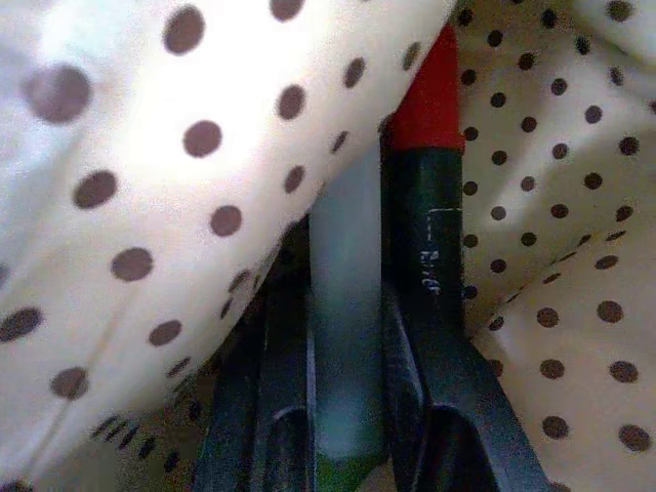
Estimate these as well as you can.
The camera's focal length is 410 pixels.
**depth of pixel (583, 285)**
7.8 centimeters

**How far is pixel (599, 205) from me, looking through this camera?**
8.6 centimeters

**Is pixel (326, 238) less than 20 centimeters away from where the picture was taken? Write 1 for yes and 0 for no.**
1

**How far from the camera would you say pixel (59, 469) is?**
5.9 centimeters

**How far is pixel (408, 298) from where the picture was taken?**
8.0 centimeters

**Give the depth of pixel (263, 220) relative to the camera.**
6.2 centimeters

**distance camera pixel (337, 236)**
7.9 centimeters

